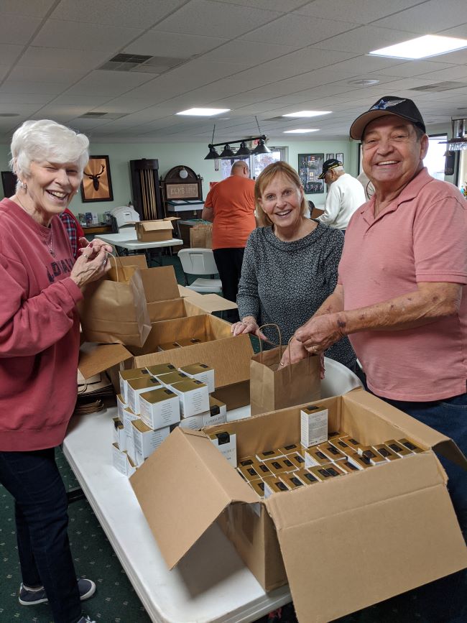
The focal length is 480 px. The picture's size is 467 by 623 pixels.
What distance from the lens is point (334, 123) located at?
389 inches

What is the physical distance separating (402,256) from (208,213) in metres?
4.32

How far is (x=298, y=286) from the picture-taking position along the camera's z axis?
78.3 inches

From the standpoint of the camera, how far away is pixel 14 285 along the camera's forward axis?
1.15 m

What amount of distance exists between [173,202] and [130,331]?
1016 cm

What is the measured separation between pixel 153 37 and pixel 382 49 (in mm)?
2077

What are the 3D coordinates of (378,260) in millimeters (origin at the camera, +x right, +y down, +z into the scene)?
(408, -144, 1346)

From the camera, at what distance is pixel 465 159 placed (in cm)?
1195

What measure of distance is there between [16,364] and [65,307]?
0.20 m

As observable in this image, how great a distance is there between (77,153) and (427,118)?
10.7 metres

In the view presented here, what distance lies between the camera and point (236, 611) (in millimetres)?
858

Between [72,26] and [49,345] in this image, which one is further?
[72,26]

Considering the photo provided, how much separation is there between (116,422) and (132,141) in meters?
10.8

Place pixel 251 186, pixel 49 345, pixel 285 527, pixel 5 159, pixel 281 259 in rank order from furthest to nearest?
1. pixel 5 159
2. pixel 251 186
3. pixel 281 259
4. pixel 49 345
5. pixel 285 527

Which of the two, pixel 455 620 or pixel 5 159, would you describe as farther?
pixel 5 159

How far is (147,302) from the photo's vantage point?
235 centimetres

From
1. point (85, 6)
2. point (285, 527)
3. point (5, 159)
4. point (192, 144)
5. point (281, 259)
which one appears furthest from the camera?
point (192, 144)

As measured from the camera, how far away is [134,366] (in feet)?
4.87

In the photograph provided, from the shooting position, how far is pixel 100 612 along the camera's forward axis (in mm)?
1809

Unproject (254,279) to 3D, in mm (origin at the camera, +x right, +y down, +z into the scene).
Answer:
(98, -145, 2197)

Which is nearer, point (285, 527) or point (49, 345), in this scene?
point (285, 527)

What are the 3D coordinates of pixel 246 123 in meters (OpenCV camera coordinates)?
(0.24, -3.57, 9.09)

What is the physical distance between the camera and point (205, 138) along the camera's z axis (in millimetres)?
11320
